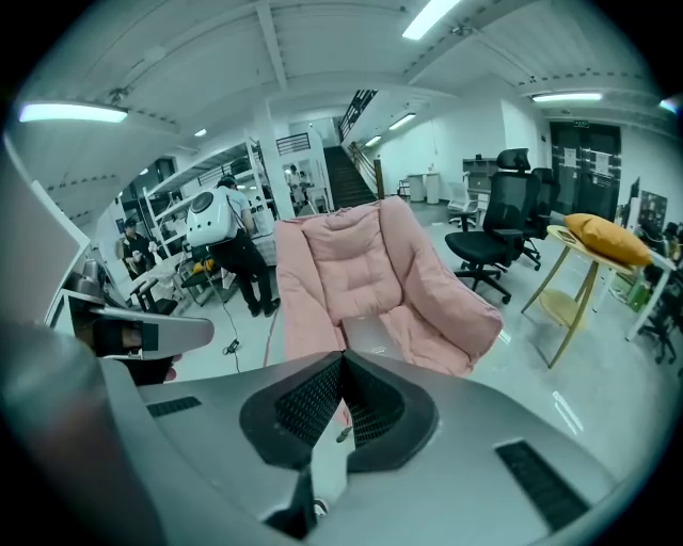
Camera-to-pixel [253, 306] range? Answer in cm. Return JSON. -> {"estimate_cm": 146.1}
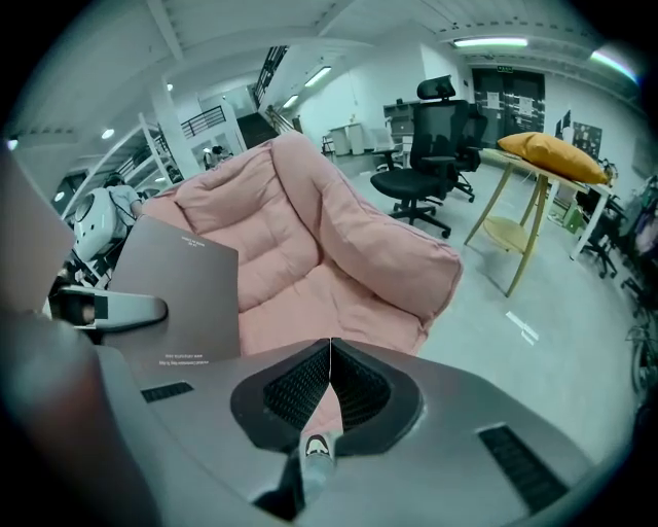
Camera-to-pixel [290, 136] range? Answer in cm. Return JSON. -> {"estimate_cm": 46.9}
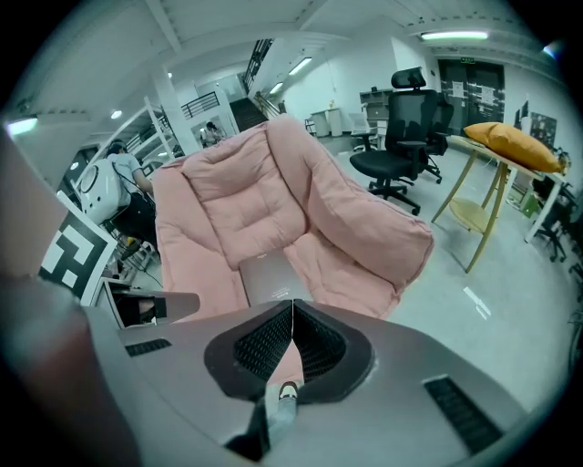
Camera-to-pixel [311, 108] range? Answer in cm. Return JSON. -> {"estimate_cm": 333.4}
